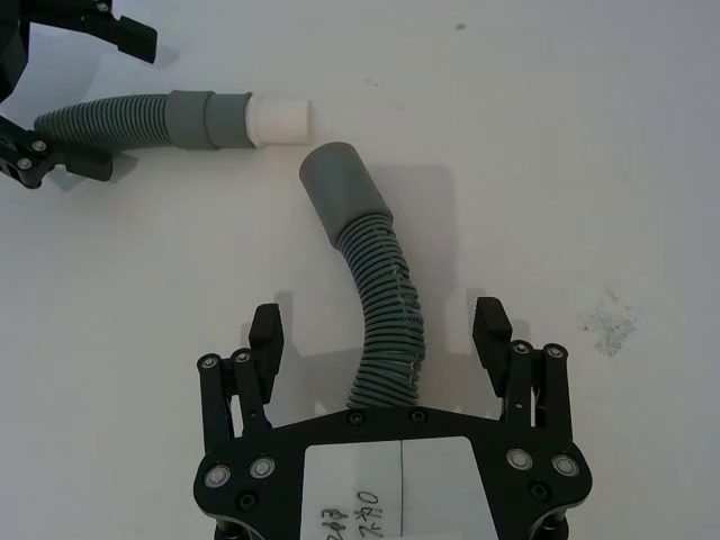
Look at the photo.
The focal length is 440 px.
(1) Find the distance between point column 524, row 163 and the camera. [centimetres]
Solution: 19.3
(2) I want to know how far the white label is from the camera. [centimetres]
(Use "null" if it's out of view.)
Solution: 9.8
